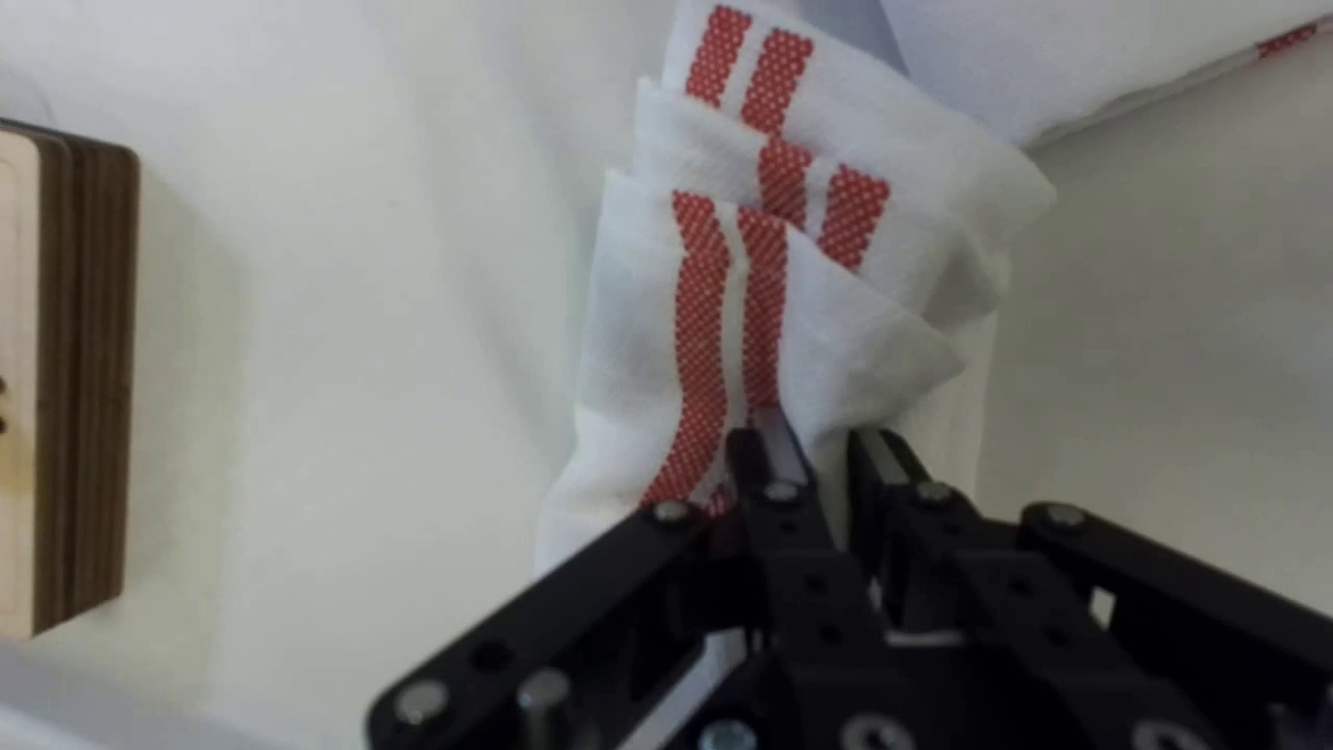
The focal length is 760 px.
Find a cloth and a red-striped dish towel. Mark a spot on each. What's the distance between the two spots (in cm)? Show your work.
Cloth: pixel (1044, 66), depth: about 16.3 cm
Red-striped dish towel: pixel (816, 211), depth: about 14.9 cm
Difference in the image plane: about 6.2 cm
Depth difference = 16.3 - 14.9 = 1.4 cm
Straight-line distance = sqrt(difference in the image plane^2 + depth difference^2) = sqrt(6.2^2 + 1.4^2) = 6.4 cm
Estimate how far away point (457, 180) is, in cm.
20.3
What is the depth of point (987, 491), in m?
0.185
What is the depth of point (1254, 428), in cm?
16.9
